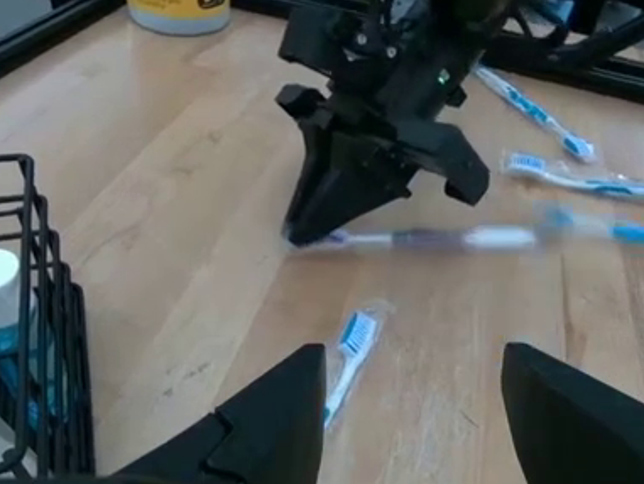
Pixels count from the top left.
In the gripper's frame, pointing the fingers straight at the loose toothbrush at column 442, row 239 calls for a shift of 47 millimeters to the right and 62 millimeters down.
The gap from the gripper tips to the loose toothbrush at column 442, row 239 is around 293 millimeters.
